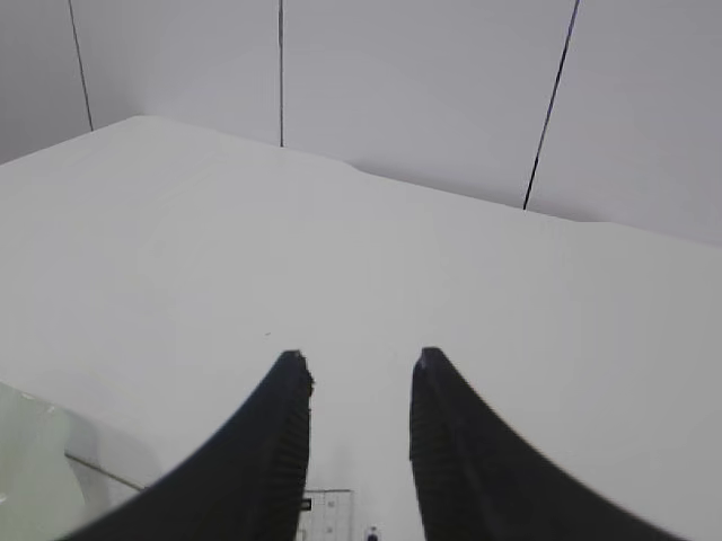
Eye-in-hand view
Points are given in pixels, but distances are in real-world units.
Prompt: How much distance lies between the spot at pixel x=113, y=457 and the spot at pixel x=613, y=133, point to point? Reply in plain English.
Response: I'd say 26.5 inches.

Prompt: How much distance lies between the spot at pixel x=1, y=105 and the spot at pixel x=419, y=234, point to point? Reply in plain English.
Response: I'd say 39.5 inches.

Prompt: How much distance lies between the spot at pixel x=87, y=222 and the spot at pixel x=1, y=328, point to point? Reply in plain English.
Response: I'd say 8.0 inches.

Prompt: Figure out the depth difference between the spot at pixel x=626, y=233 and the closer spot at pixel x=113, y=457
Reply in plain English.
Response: Depth difference is 13.8 inches.

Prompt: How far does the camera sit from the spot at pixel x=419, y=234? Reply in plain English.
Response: I'd say 28.0 inches.

